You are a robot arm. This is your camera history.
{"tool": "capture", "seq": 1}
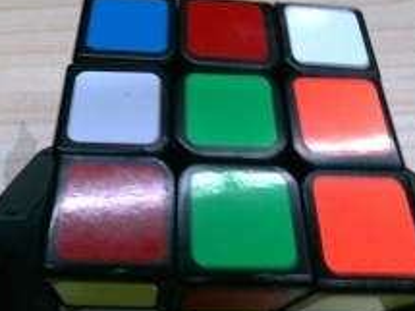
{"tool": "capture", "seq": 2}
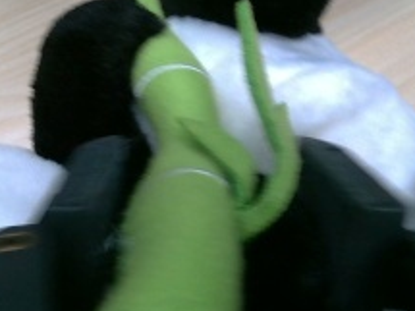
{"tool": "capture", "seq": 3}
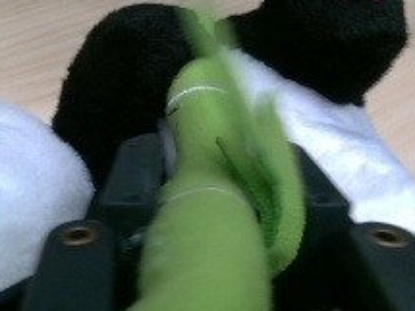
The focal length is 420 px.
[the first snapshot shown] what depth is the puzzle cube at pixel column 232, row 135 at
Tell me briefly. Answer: Maybe 6.1cm.
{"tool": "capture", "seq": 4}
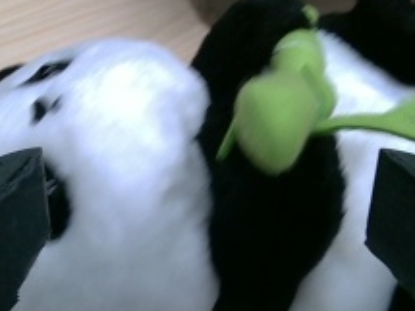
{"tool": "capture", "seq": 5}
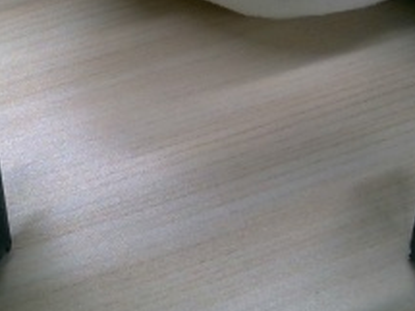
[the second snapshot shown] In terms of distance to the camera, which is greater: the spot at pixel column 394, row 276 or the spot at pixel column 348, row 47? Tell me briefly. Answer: My answer is the spot at pixel column 348, row 47.
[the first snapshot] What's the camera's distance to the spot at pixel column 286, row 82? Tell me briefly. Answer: The spot at pixel column 286, row 82 sits about 6.7cm away.
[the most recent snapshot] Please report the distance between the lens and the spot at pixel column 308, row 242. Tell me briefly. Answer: 9.9cm, roughly.
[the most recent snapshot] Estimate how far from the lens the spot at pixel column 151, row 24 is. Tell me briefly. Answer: I'd say 12.4cm.
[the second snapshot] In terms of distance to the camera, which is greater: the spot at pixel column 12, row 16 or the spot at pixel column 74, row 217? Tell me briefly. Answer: The spot at pixel column 12, row 16 is the more distant one.
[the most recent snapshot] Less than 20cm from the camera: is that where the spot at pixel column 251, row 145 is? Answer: Yes
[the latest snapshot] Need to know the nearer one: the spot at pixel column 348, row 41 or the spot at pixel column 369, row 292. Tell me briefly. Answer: The spot at pixel column 369, row 292 is in front.
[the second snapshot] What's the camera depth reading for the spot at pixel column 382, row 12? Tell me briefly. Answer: Close to 28.5cm.
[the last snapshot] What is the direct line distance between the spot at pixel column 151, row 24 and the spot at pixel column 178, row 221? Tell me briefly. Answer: Looks like 6.1cm.
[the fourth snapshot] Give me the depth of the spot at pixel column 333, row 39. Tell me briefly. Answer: About 18.5cm from the camera.
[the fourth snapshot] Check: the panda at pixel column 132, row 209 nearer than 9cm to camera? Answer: No
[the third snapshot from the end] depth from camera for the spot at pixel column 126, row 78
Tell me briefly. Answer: 12.9cm, roughly.
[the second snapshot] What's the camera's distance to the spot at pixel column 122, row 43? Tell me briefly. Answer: 12.4cm from the camera.
